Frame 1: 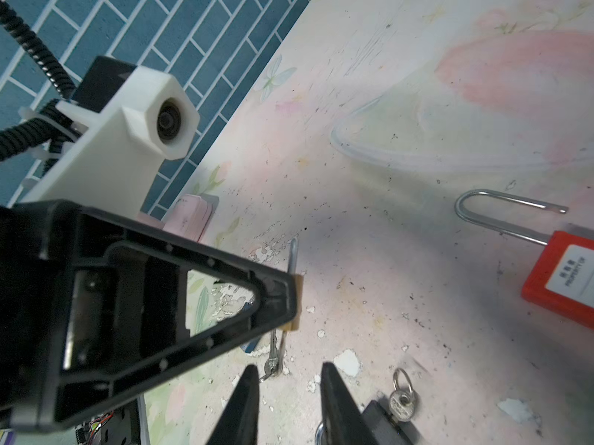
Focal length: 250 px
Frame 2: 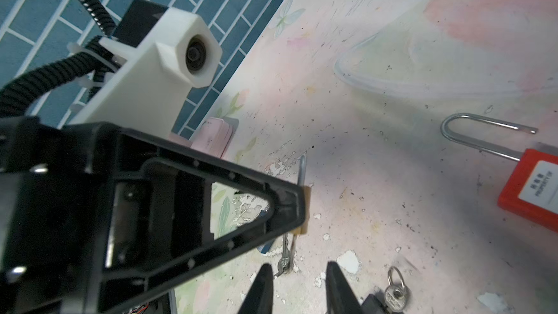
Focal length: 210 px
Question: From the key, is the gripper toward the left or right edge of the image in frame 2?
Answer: left

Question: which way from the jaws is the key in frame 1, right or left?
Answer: right

